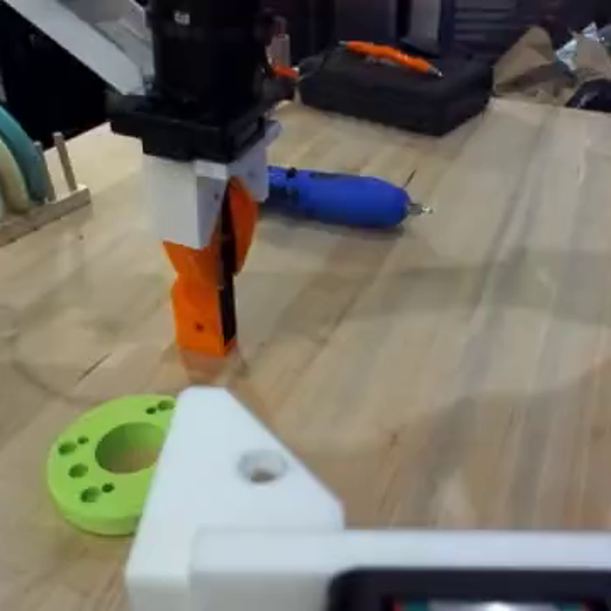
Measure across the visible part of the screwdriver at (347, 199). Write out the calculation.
True size ~ 4.6 cm
Edge pixels: (345, 224), (351, 175)
Size in pixels = sqrt((351 - 345)**2 + (224 - 175)**2) = 49 px
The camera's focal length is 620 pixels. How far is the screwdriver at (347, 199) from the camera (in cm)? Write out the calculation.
Distance from the camera = focal length * true size / size in pixels = 620 * 4.6 / 49 = 58.2 cm
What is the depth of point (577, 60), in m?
1.598
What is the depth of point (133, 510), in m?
0.312
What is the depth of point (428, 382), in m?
0.420
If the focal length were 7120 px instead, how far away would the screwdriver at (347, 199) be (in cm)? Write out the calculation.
Distance from the camera = focal length * true size / size in pixels = 7120 * 4.6 / 49 = 668.4 cm
